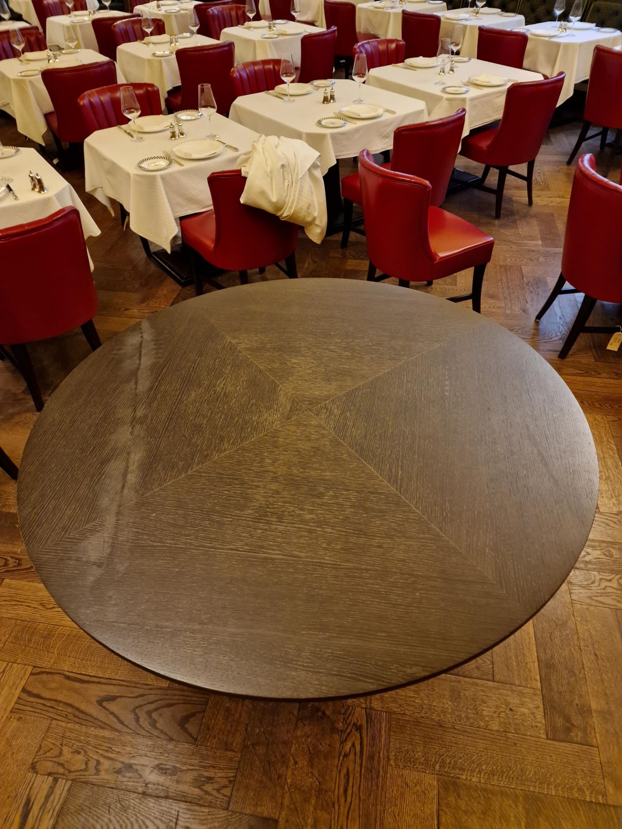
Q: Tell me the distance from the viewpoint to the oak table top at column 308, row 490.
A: About 1988 mm from the camera.
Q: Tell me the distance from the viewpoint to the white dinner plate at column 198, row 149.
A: About 3636 mm from the camera.
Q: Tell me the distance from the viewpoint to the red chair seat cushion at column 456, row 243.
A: About 3355 mm from the camera.
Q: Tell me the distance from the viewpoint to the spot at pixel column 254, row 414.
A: About 2157 mm from the camera.
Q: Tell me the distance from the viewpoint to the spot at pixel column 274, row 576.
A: About 1849 mm from the camera.
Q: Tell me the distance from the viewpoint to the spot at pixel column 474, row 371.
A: About 2246 mm from the camera.
